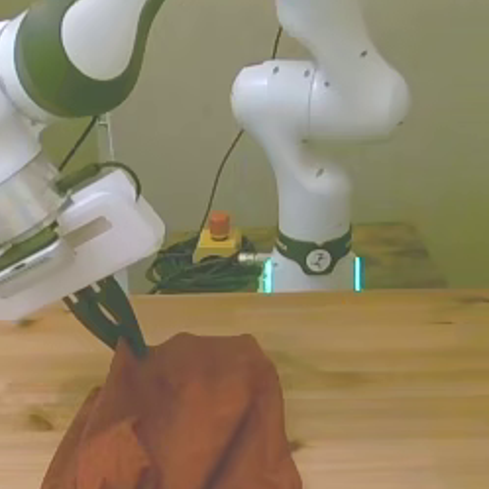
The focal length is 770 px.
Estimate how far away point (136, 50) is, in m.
0.621
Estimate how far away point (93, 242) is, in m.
0.704
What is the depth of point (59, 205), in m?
0.688
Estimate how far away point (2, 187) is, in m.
0.660
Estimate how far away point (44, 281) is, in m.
0.738
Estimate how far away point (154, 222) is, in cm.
69.9
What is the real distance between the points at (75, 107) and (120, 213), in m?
0.103
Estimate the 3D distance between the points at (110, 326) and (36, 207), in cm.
15.3
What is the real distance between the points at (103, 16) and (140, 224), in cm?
17.2
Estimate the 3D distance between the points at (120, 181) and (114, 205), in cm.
2.2
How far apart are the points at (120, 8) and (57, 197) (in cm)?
16.6
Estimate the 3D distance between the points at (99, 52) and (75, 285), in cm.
22.3
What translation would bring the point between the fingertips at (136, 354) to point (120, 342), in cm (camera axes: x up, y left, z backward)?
1.2, 1.5, 1.2
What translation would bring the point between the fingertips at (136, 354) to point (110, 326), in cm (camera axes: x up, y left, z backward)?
2.8, 2.4, 1.8
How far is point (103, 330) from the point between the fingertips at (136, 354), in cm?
4.6
